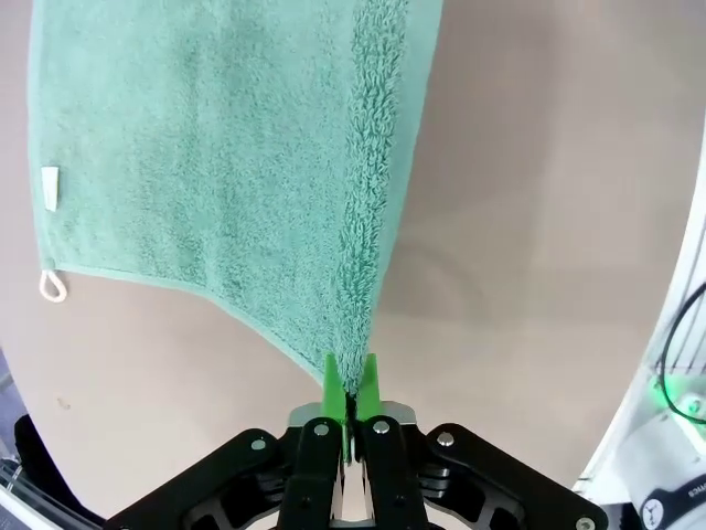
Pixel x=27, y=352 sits 0.31 metres from the camera.
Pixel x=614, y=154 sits 0.17 metres from the camera.
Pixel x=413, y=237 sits 0.21 metres from the camera.
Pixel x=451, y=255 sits 0.21 metres from the camera.
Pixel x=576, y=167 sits 0.18 metres from the camera.
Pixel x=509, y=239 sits 0.20 metres from the camera.
